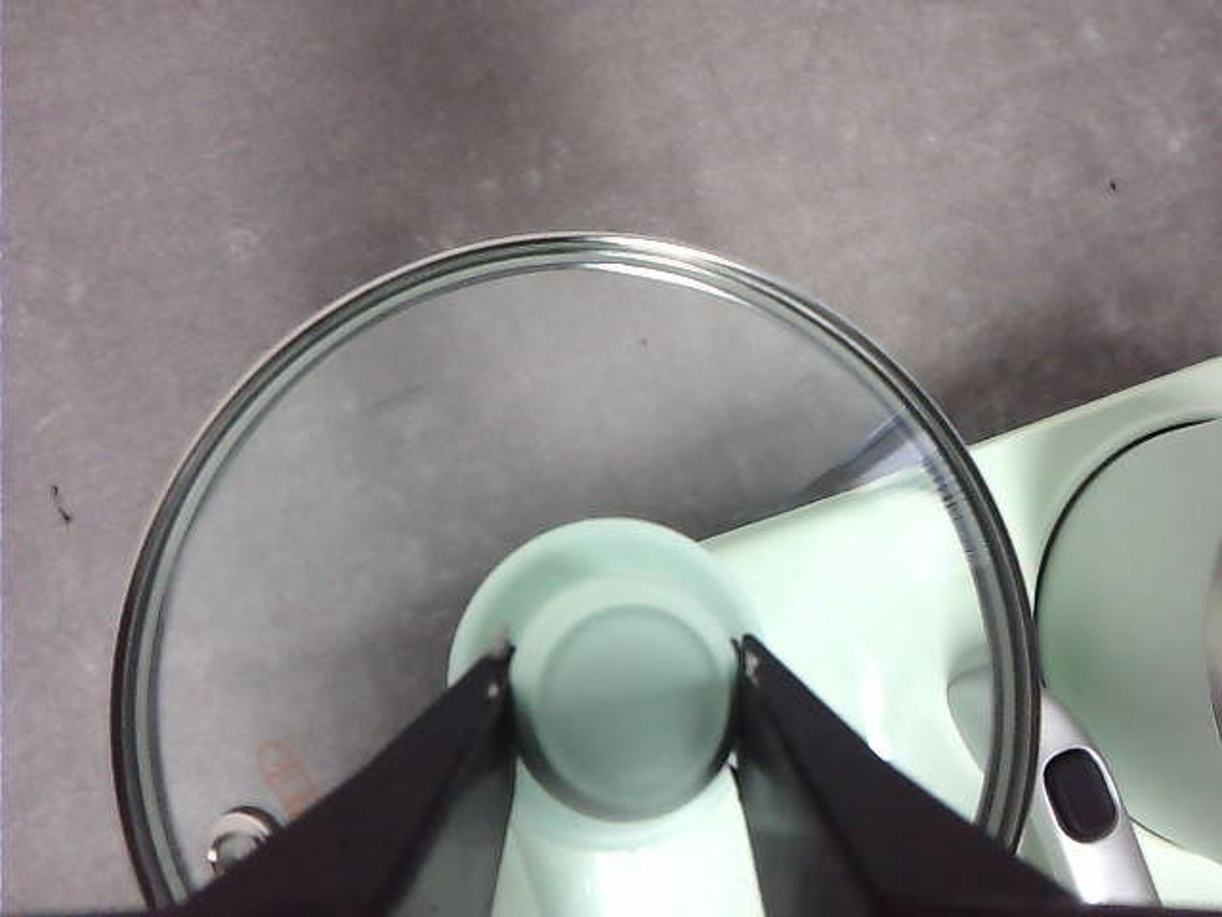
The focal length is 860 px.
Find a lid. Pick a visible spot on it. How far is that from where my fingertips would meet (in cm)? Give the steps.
Where the fingertips would meet: at (632, 667), depth ≈ 12.3 cm
Lid: at (510, 390), depth ≈ 35.4 cm
Forward = object depth − fingertip depth = 35.4 − 12.3 = 23.1 cm
Right of the fingertips ≈ -4.8 cm
Down from the fingertips ≈ -5.8 cm
Total distance = √(forward² + right² + down²) = √(23.1² + (-4.8)² + (-5.8)²) = 24.3 cm
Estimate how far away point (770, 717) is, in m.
0.096
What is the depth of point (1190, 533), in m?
0.239
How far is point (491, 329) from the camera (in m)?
0.355
